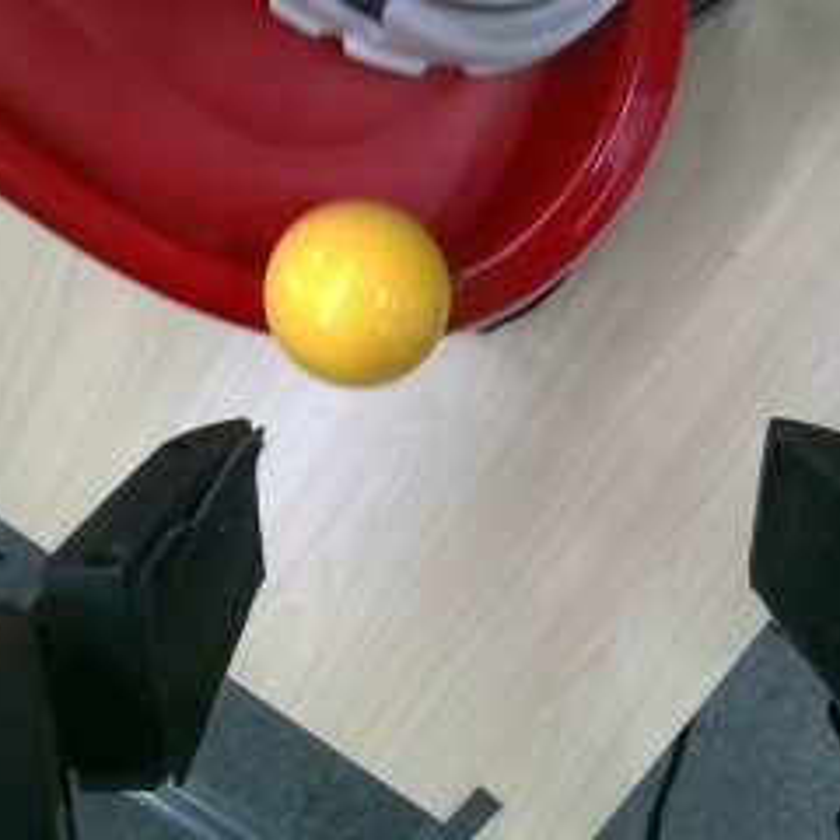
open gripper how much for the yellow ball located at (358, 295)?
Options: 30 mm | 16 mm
30 mm
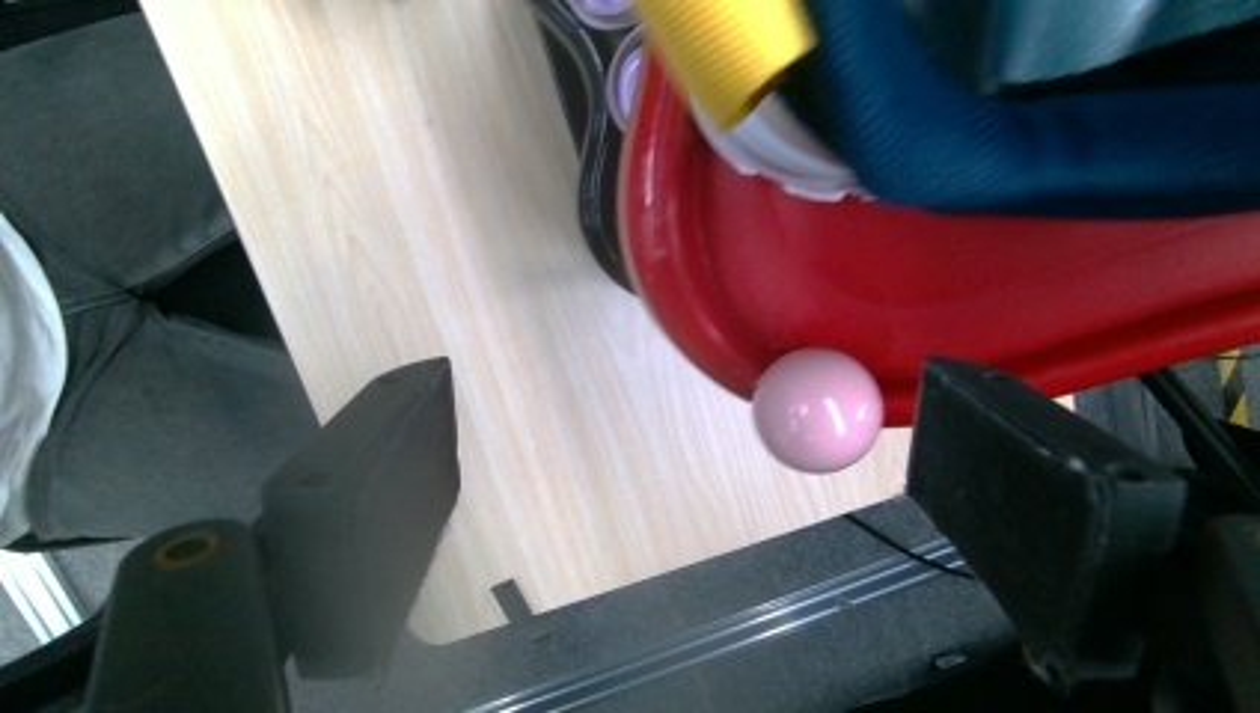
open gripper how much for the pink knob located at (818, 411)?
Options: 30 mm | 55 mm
30 mm
